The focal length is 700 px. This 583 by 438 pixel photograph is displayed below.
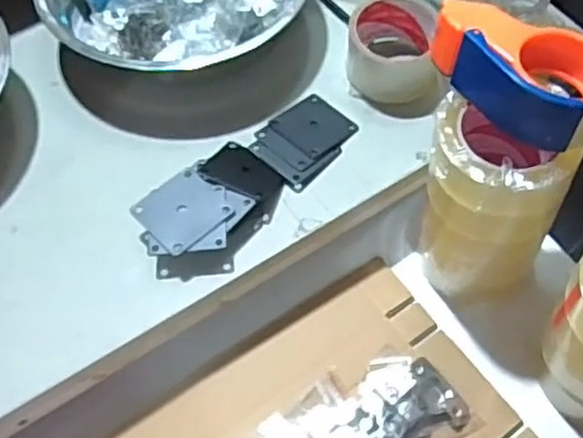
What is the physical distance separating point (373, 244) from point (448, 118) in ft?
0.656

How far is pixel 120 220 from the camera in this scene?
2.028 ft

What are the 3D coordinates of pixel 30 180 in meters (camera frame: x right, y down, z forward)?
(-0.226, -0.034, 0.652)

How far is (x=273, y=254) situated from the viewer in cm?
59.4

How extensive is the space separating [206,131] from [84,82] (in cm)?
13.7

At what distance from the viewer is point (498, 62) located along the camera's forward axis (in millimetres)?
488

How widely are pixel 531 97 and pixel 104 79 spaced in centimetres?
42.0

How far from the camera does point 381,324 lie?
0.640m

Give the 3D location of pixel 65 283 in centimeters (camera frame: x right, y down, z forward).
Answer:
(-18.0, 5.2, 59.6)

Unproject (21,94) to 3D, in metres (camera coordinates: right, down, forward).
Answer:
(-0.249, -0.117, 0.700)

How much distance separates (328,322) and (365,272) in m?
0.074

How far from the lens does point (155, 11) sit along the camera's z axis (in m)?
0.677

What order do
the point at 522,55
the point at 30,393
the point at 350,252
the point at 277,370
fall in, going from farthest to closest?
1. the point at 350,252
2. the point at 277,370
3. the point at 30,393
4. the point at 522,55

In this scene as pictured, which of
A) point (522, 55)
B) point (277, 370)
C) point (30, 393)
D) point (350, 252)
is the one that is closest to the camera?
point (522, 55)

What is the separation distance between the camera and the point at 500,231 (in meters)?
0.570

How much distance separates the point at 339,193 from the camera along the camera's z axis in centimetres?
62.1

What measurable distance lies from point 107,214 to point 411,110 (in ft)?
0.954

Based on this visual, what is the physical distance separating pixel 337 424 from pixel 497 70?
0.301 m

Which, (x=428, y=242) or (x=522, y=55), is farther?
(x=428, y=242)

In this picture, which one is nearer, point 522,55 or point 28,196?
point 522,55

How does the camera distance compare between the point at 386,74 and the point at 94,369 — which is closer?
the point at 94,369

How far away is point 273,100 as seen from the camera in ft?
2.240

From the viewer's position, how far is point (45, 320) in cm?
58.2
